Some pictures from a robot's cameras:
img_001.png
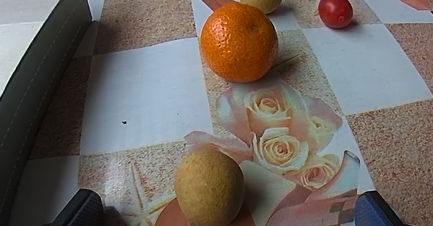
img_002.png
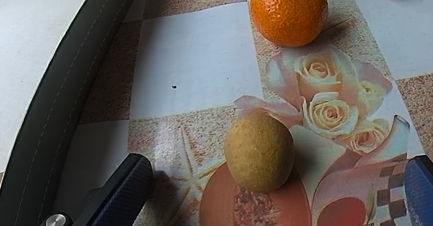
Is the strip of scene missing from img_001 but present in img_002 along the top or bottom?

bottom

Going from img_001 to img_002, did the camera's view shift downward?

yes

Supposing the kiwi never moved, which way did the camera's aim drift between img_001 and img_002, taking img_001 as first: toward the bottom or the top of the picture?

the bottom

